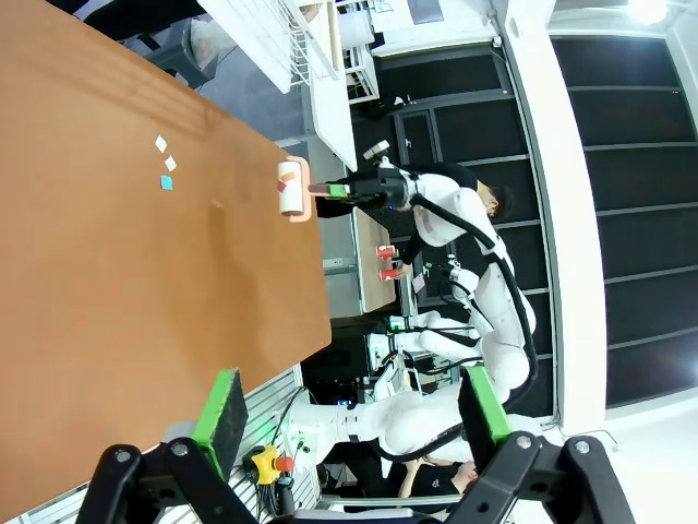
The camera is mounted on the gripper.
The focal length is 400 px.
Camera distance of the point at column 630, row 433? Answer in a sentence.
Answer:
In camera coordinates, the point at column 630, row 433 has a depth of 3.17 metres.
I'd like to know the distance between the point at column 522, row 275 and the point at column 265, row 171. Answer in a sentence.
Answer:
Measured point to point, the point at column 522, row 275 and the point at column 265, row 171 are 3.49 metres apart.
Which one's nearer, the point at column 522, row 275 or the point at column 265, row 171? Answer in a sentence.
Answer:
Looking at the point at column 522, row 275 and the point at column 265, row 171, the camera sits closer to the point at column 265, row 171.
